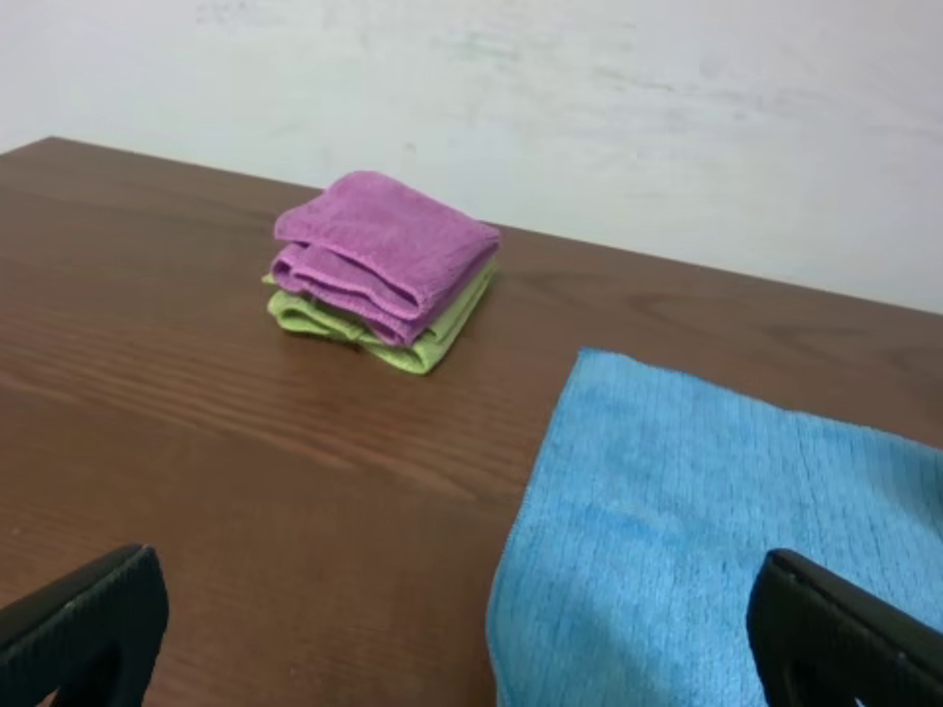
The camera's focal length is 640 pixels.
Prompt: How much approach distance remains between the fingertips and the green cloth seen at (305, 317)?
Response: approx. 312 millimeters

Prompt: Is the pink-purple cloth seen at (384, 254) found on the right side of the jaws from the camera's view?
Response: no

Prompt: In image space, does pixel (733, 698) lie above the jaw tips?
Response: no

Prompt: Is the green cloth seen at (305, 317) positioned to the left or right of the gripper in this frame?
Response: left

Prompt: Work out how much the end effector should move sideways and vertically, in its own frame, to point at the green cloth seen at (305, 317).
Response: 96 millimeters to the left / 88 millimeters down

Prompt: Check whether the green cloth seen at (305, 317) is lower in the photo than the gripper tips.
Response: no

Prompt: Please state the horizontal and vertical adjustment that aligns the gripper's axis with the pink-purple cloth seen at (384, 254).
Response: 42 millimeters to the left / 42 millimeters down

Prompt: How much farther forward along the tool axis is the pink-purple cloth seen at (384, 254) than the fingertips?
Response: approx. 299 millimeters

